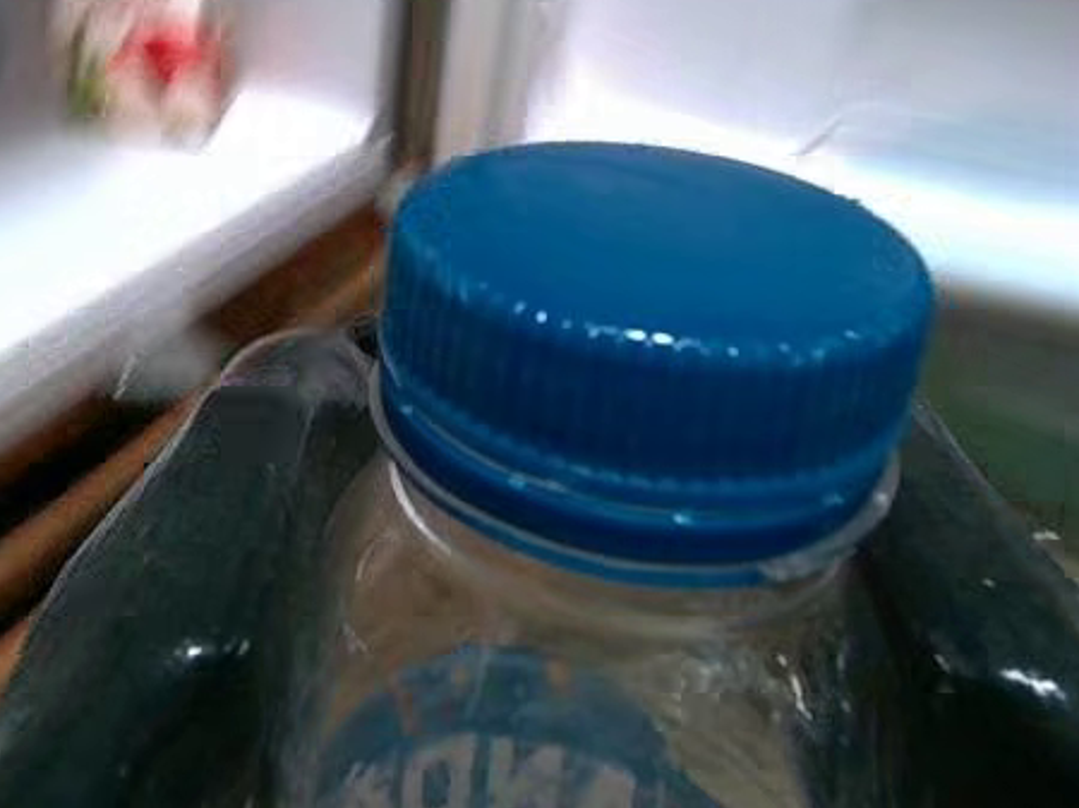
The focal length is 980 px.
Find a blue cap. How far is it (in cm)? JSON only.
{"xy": [650, 348], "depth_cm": 5.5}
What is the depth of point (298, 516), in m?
0.064
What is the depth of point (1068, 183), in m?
0.421
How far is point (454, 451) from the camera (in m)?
0.061
